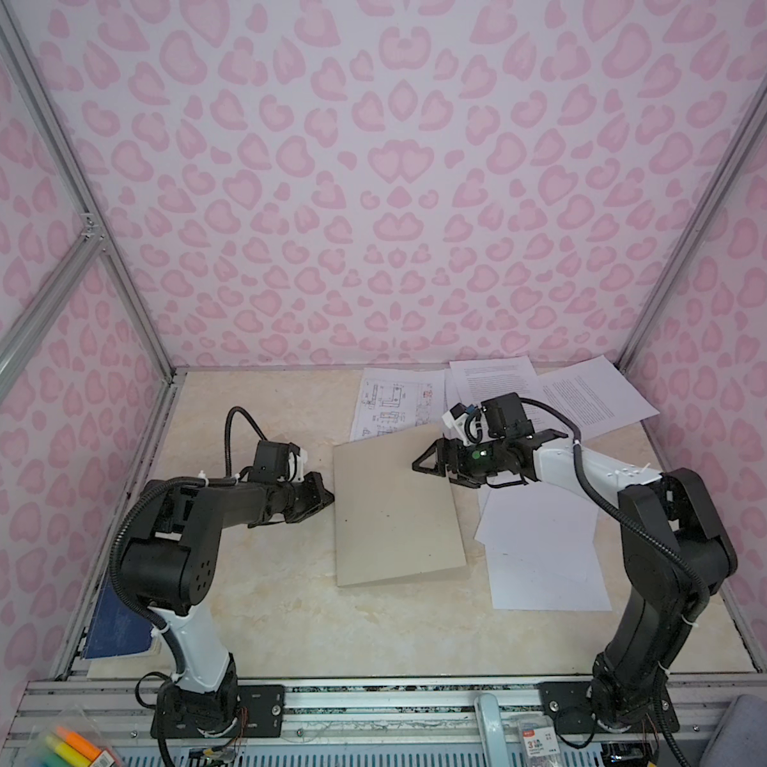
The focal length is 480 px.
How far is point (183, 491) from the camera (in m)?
0.566
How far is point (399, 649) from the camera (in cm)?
81.2
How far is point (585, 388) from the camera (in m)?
1.189
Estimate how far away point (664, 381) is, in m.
1.116
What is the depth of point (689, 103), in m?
0.813
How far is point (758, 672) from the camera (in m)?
0.816
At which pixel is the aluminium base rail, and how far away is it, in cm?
(351, 720), 74.0 cm
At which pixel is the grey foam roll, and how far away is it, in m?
(751, 730), 0.700 m
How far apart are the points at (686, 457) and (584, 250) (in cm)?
50.2
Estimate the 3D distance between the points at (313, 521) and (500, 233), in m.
0.699
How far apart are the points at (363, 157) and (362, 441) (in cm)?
57.9
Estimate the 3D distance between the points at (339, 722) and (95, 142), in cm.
106.1
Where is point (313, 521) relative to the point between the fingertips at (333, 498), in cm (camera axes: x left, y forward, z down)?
3.7, -4.8, 3.5
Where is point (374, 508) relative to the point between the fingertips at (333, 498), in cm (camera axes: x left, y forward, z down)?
-8.4, -2.0, 1.6
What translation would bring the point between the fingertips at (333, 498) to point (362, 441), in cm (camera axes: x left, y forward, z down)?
-5.6, 10.2, -11.0
